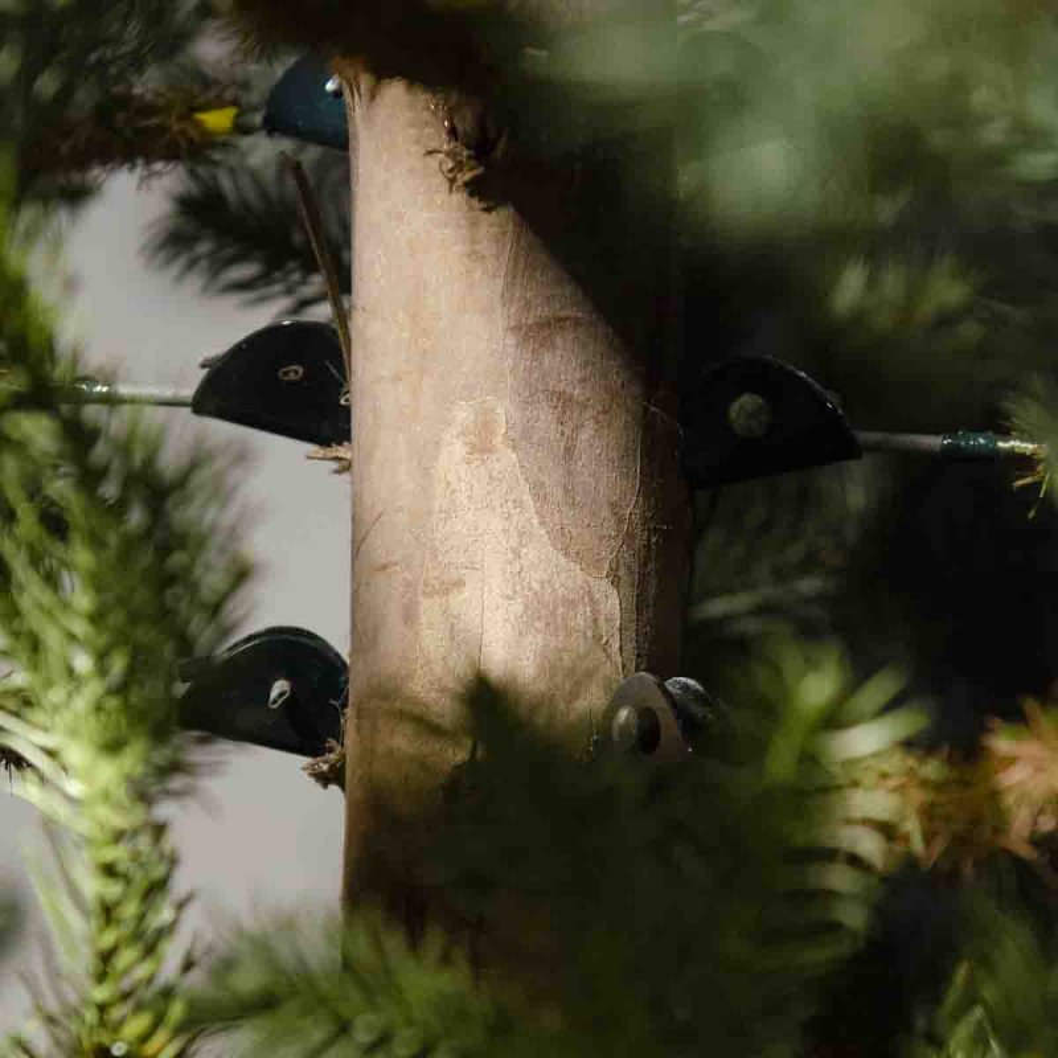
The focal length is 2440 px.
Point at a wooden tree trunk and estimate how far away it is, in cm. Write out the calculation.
Pixel: (503, 454)
Opposite edges: (390, 884), (437, 103)
Span in the image = √((437 - 390)² + (884 - 103)²) = 782 px
Physical span ≈ 18.5 cm
Distance = focal length · physical span / span in the image = 2440 · 18.5 / 782 = 57.7 cm
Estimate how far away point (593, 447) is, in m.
0.577
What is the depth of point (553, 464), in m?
0.573
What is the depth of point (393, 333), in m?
0.586
